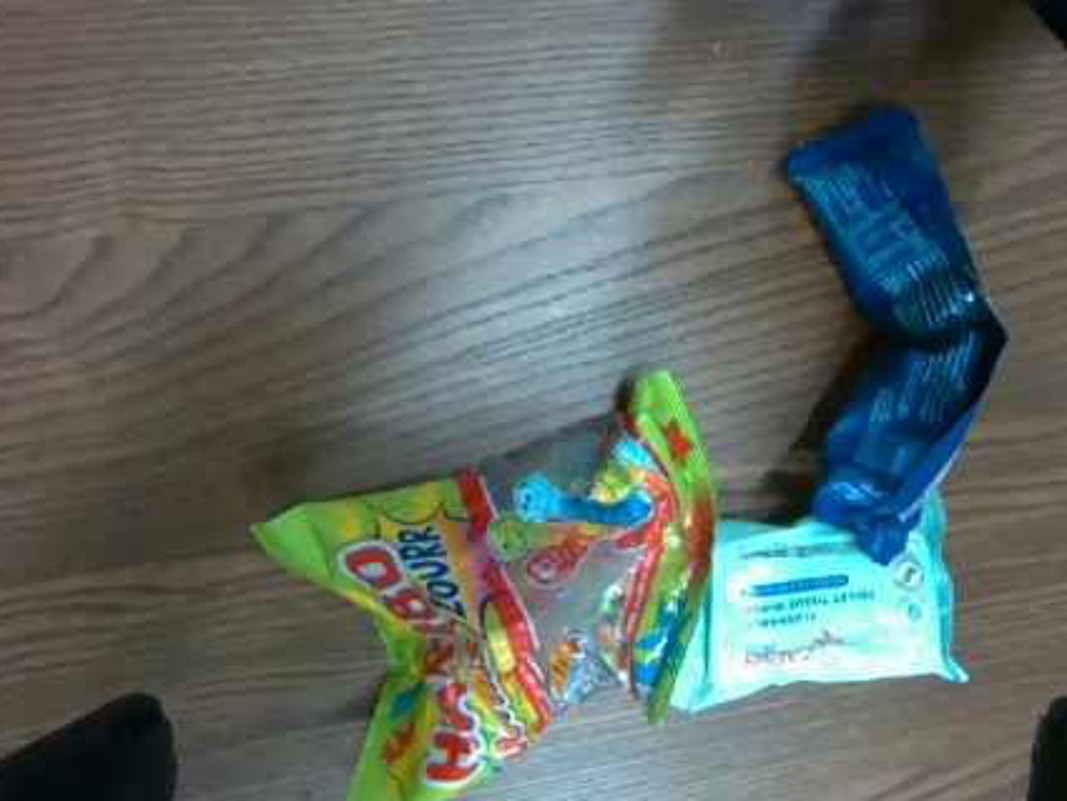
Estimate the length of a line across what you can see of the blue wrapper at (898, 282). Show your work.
Physical size ≈ 16.8 cm
Endpoints: (884, 109), (918, 522)
Size in the image = √((918 − 884)² + (522 − 109)²) = 414 px
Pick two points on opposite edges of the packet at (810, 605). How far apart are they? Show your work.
Physical size ≈ 6.6 cm
Endpoints: (802, 522), (818, 681)
Size in the image = √((818 − 802)² + (681 − 522)²) = 160 px
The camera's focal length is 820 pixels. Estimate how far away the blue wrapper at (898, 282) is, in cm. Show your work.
Depth = focal length × physical size / size in the image = 820 × 16.8 / 414 = 33.3 cm
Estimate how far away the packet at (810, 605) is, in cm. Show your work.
Depth = focal length × physical size / size in the image = 820 × 6.6 / 160 = 33.8 cm
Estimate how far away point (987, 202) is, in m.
0.357
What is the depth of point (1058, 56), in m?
0.355
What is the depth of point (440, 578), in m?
0.282
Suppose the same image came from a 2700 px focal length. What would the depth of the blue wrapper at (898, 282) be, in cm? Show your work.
Depth = focal length × physical size / size in the image = 2700 × 16.8 / 414 = 109.6 cm
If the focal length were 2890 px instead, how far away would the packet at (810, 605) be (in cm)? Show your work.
Depth = focal length × physical size / size in the image = 2890 × 6.6 / 160 = 119.2 cm
